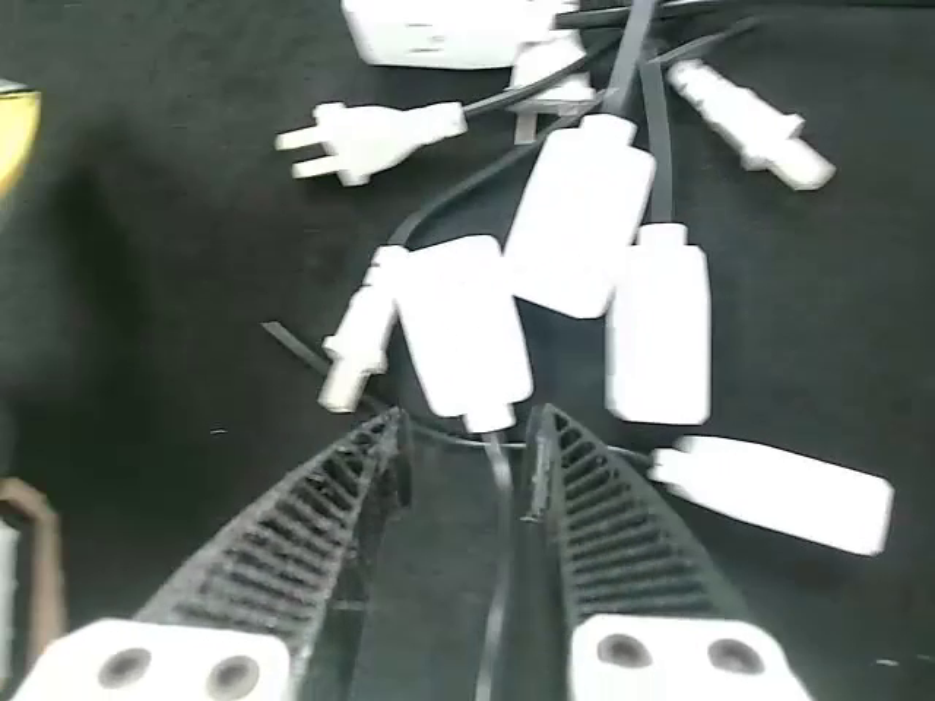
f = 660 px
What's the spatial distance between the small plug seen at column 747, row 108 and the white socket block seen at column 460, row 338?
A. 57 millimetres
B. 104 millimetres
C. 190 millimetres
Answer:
B
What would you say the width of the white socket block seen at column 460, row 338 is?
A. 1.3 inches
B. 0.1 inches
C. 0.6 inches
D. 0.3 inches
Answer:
A
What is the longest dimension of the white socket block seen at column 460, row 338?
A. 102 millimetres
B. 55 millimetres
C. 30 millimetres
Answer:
B
